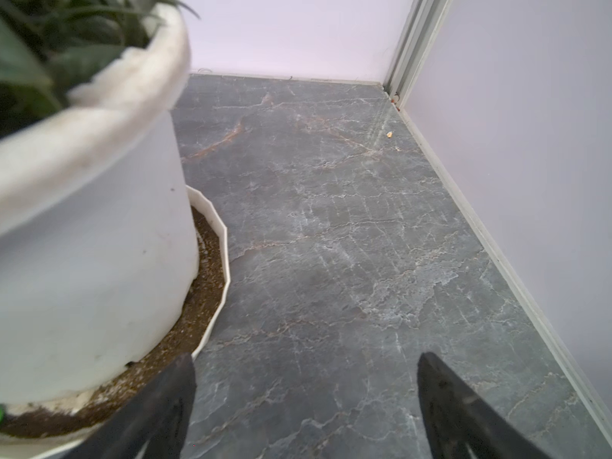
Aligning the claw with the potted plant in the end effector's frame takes 7 centimetres left and 5 centimetres up.
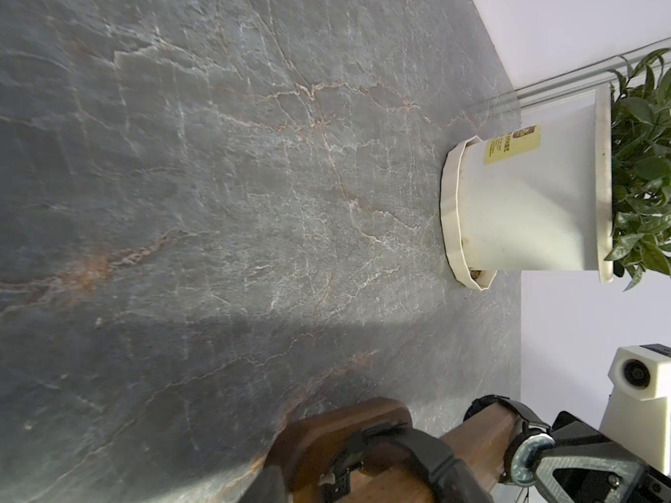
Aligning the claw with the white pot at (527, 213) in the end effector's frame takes 15 centimetres right and 1 centimetre up.
